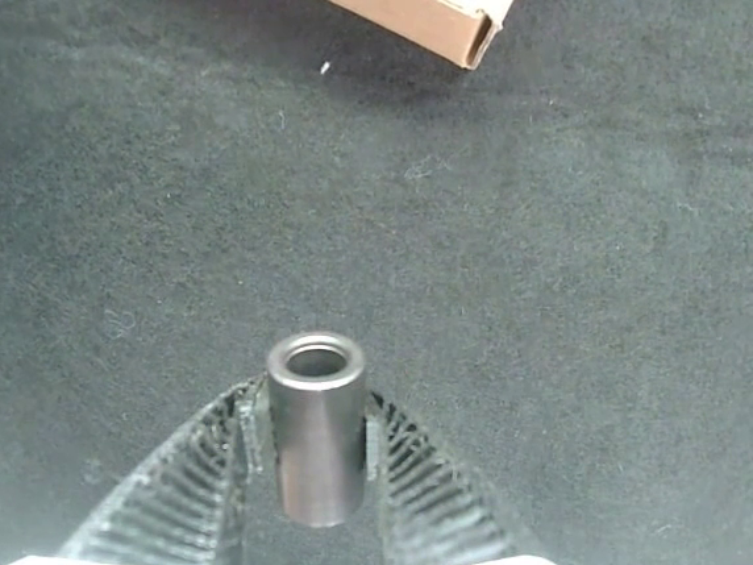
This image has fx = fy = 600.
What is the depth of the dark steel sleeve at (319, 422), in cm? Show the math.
True size ≈ 4.1 cm
Edge pixels: (312, 333), (328, 525)
Size in pixels = √((328 − 312)² + (525 − 333)²) = 193 px
Distance = focal length × true size / size in pixels = 600 × 4.1 / 193 = 12.7 cm
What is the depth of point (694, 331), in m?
0.191
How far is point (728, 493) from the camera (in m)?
0.193
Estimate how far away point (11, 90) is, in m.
0.219
